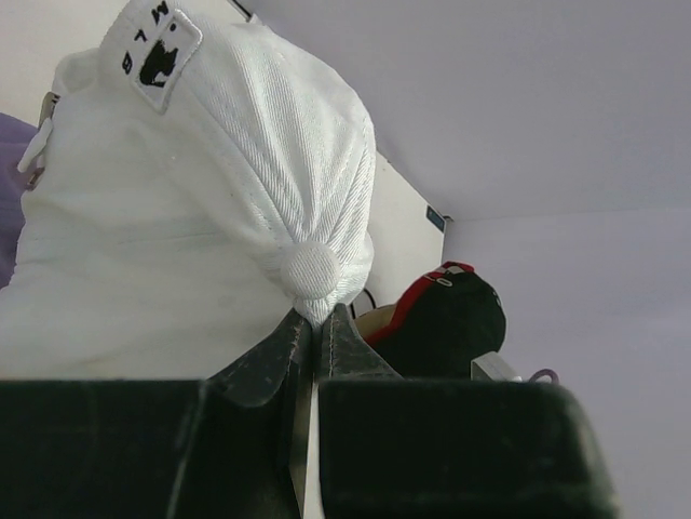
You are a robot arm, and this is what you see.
quick q: point (72, 364) farther from cam than point (53, 501)? Reply YES or NO.
Answer:
YES
Point (203, 119) nearer to the lens than point (613, 205)? Reply YES or NO.
Answer:
YES
What's the z-distance of point (241, 494) from the camera?
Answer:
5.6 cm
How far does the camera sit from point (420, 199)?
Answer:
99.0 cm
Length of the straight line joining point (613, 205) and point (420, 199)?
Answer:
41.3 cm
Quick check: how far is point (203, 119) from point (53, 501)?
Answer:
11.5 cm
Give me the range from the camera to point (255, 303).
Answer:
14.3 cm
